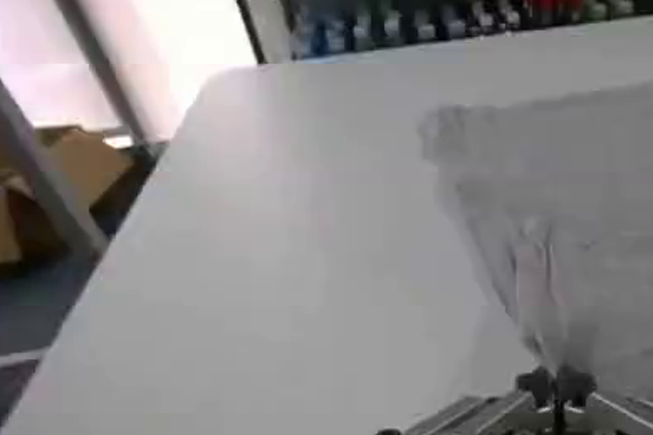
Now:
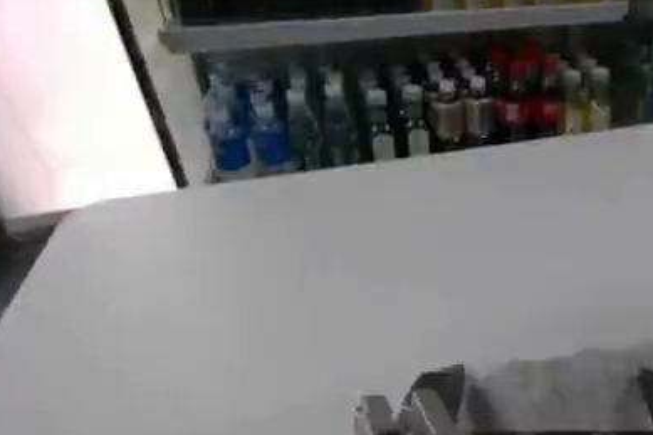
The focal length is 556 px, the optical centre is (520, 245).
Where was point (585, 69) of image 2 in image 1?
[611, 2]
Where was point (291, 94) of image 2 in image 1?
[357, 30]
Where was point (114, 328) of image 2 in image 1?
[235, 123]
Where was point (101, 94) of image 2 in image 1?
[214, 39]
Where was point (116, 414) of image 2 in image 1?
[237, 151]
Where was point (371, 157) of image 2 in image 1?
hidden
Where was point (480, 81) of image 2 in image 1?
[515, 15]
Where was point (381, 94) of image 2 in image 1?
[431, 29]
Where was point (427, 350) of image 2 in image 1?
[389, 131]
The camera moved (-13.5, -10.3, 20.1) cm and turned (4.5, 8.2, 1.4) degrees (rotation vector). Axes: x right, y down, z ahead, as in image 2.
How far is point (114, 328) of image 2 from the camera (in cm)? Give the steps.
In image 1: (235, 123)
Lens distortion: small
Without the rotation = (235, 123) rotated by (-4.5, -8.2, -1.4) degrees = (128, 168)
Parallax in y = 168 - 328 = -160 px
Pixels from centre = 168 - 245 = -77 px
Depth = (focal length · move down - pixels from centre · move ahead) / parallax = (556 · (-10.3) - (-77) · 20.1) / (-160) = (-5726.8 - (-1547.7)) / (-160) = -4179.1 / (-160) = 26.1 cm
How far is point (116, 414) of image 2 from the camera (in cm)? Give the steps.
In image 1: (237, 151)
Lens distortion: small
Without the rotation = (237, 151) rotated by (-4.5, -8.2, -1.4) degrees = (130, 198)
Parallax in y = 198 - 414 = -216 px
Pixels from centre = 198 - 245 = -47 px
Depth = (focal length · move down - pixels from centre · move ahead) / parallax = (556 · (-10.3) - (-47) · 20.1) / (-216) = (-5726.8 - (-944.7)) / (-216) = -4782.1 / (-216) = 22.1 cm
